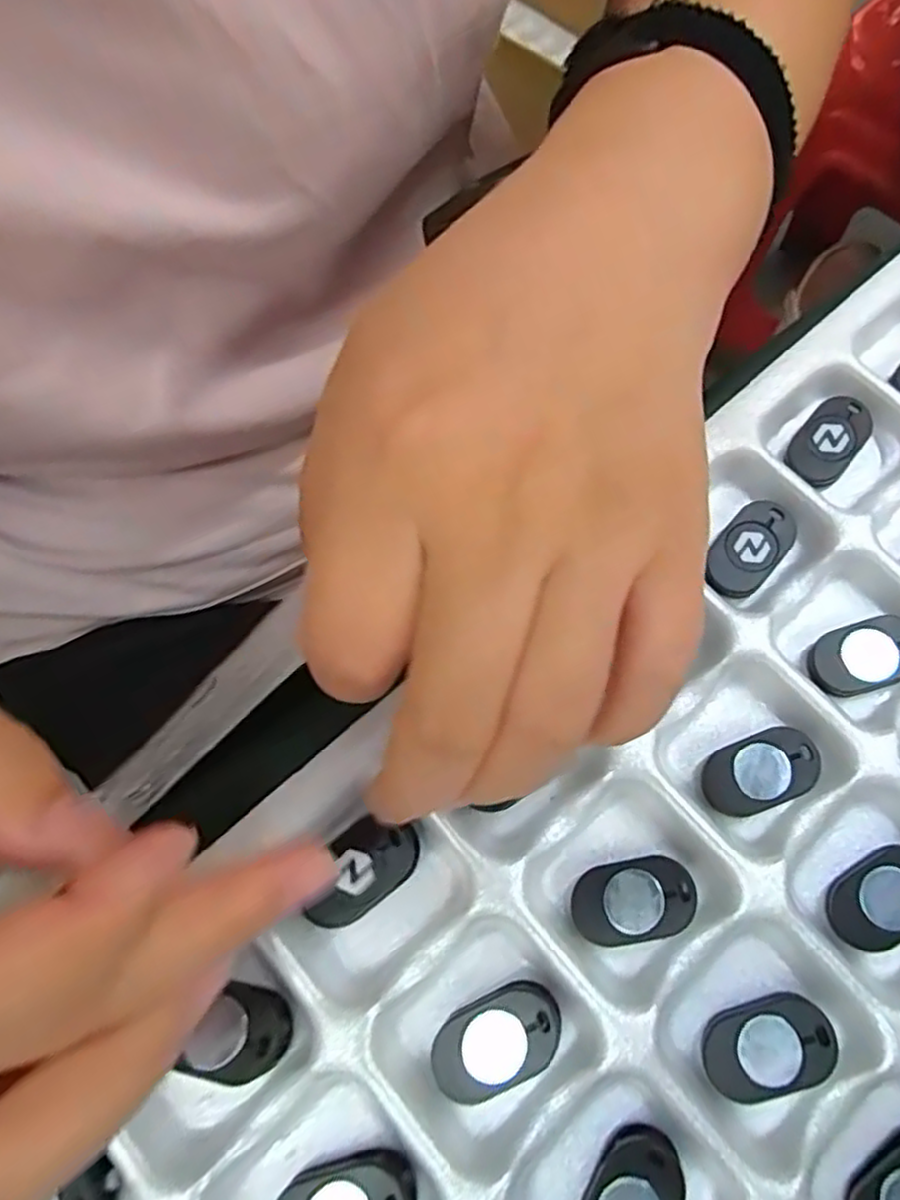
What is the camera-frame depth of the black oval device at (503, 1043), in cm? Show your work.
Edge pixels: (433, 1075), (559, 1012)
Real size parallel to the image plane ≈ 3.0 cm
Apparent size = √((559 - 433)² + (1075 - 1012)²) = 141 px
Focal length ≈ 710 px
Distance = focal length · real size / apparent size = 710 · 3.0 / 141 = 15.1 cm
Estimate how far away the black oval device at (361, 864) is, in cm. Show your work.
Edge pixels: (303, 916), (414, 828)
Real size parallel to the image plane ≈ 3.3 cm
Apparent size = √((414 - 303)² + (916 - 828)²) = 142 px
Distance = focal length · real size / apparent size = 710 · 3.3 / 142 = 16.5 cm
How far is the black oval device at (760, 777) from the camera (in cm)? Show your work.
Edge pixels: (703, 795), (816, 748)
Real size parallel to the image plane ≈ 3.1 cm
Apparent size = √((816 - 703)² + (795 - 748)²) = 122 px
Distance = focal length · real size / apparent size = 710 · 3.1 / 122 = 18.0 cm
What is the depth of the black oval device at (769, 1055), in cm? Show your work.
Edge pixels: (704, 1068), (832, 1027)
Real size parallel to the image plane ≈ 2.9 cm
Apparent size = √((832 - 704)² + (1068 - 1027)²) = 134 px
Distance = focal length · real size / apparent size = 710 · 2.9 / 134 = 15.4 cm
